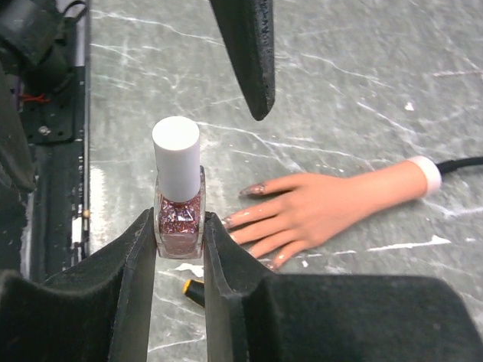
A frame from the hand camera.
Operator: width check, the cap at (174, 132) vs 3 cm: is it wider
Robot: no
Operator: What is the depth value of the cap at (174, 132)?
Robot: about 11 cm
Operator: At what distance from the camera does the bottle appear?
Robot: about 12 cm
